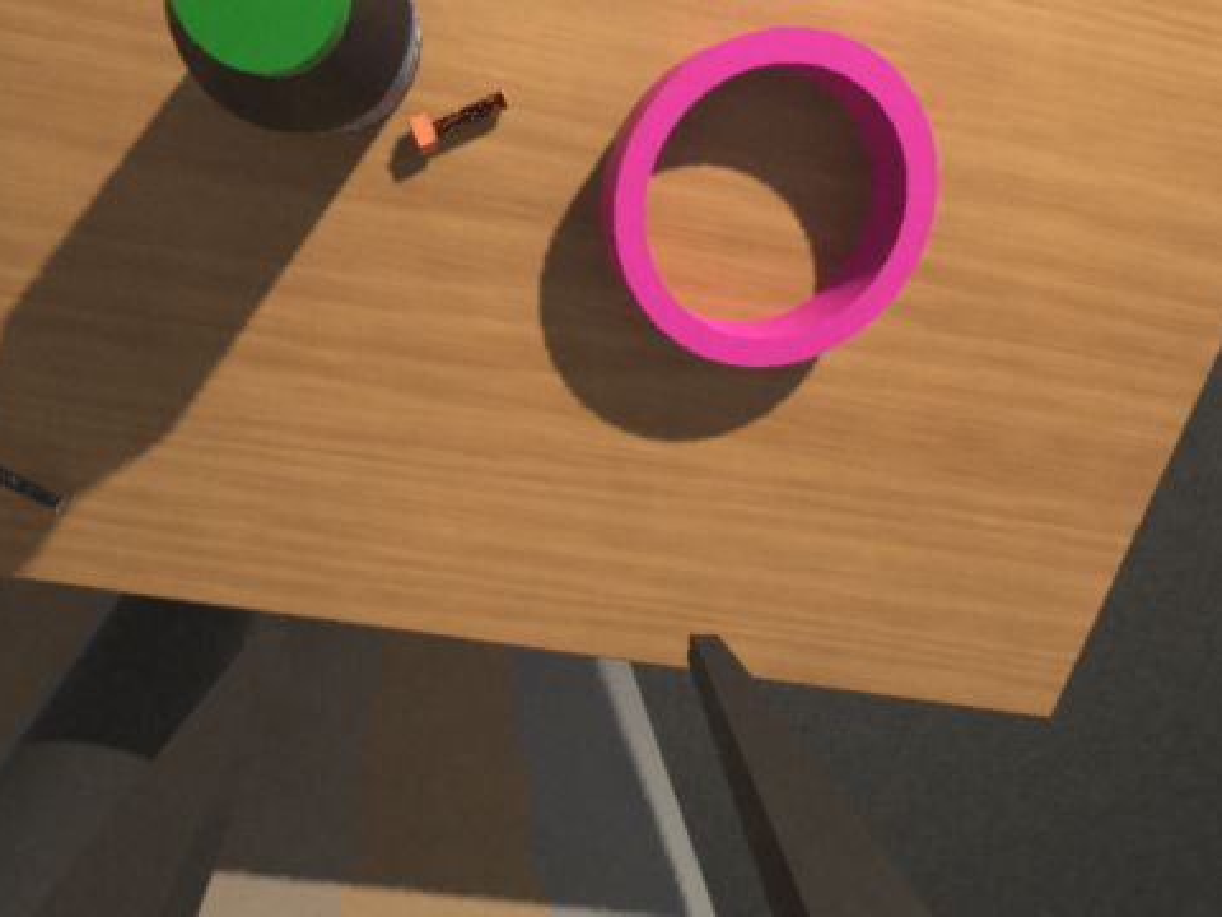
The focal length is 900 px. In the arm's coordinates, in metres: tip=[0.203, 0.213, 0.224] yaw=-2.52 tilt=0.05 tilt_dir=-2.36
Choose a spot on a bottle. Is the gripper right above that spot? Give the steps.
Bottle: at (291, 47)
Where the gripper would land: (469, 391)
Error right in the picture ≈ -0.034 m
Error up in the picture ≈ 0.093 m
Picture right, in the arm's axes = (cos(yaw), sin(yaw)) = (cos(-2.52), sin(-2.52)) = (-0.813, -0.582)
Picture up, in the arm's axes = (-sin(yaw), cos(yaw)) = (0.582, -0.813)
Move = error right × picture right + error up × picture up = -0.034 × (-0.813, -0.582) + 0.093 × (0.582, -0.813) = (0.082, -0.056) m
Target = tip + move = (0.203, 0.213) + (0.082, -0.056) = (0.285, 0.157) m
Length of the move = √(0.082² + (-0.056)²) = 0.099 m
Lined up (within 0.02 m)? 0.099 ≥ 0.02, so no
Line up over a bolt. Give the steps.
Bolt: at (439, 128)
Where the gripper would land: (469, 391)
Error right in the picture ≈ -0.009 m
Error up in the picture ≈ 0.080 m
Picture right, in the arm's axes = (cos(yaw), sin(yaw)) = (cos(-2.52), sin(-2.52)) = (-0.813, -0.582)
Picture up, in the arm's axes = (-sin(yaw), cos(yaw)) = (0.582, -0.813)
Move = error right × picture right + error up × picture up = -0.009 × (-0.813, -0.582) + 0.080 × (0.582, -0.813) = (0.054, -0.060) m
Target = tip + move = (0.203, 0.213) + (0.054, -0.060) = (0.257, 0.153) m
Length of the move = √(0.054² + (-0.060)²) = 0.081 m
Lined up already (within 0.02 m)? 0.081 ≥ 0.02, so no
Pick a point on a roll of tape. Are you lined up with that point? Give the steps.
Roll of tape: at (877, 243)
Where the gripper would land: (469, 391)
Error right in the picture ≈ 0.123 m
Error up in the picture ≈ 0.050 m
Picture right, in the arm's axes = (cos(yaw), sin(yaw)) = (cos(-2.52), sin(-2.52)) = (-0.813, -0.582)
Picture up, in the arm's axes = (-sin(yaw), cos(yaw)) = (0.582, -0.813)
Move = error right × picture right + error up × picture up = 0.123 × (-0.813, -0.582) + 0.050 × (0.582, -0.813) = (-0.071, -0.112) m
Target = tip + move = (0.203, 0.213) + (-0.071, -0.112) = (0.132, 0.101) m
Length of the move = √((-0.071)² + (-0.112)²) = 0.133 m
Lined up (within 0.02 m)? 0.133 ≥ 0.02, so no
